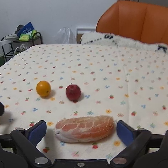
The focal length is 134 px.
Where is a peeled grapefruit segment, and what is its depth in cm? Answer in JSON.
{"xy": [85, 129], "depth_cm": 13.8}
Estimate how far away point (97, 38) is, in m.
0.642
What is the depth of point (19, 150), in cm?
7.0
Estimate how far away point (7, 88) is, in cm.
24.3
